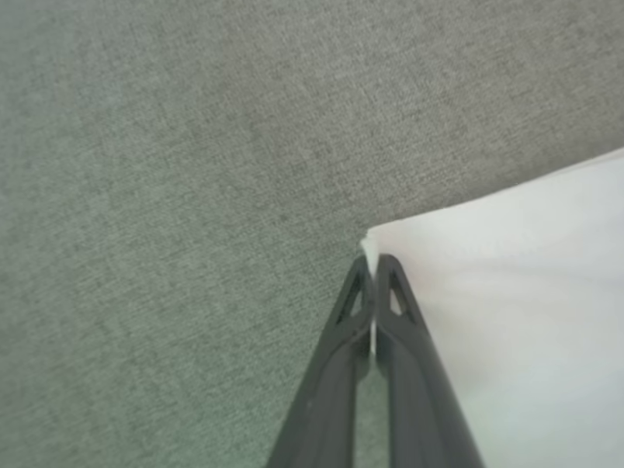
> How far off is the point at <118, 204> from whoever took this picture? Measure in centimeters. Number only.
12
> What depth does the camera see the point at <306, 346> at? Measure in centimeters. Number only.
11
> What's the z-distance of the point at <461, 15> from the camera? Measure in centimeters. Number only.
12
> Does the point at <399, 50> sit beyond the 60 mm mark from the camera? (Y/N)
Y
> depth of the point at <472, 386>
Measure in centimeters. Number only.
11
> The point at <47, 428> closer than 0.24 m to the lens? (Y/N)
Y
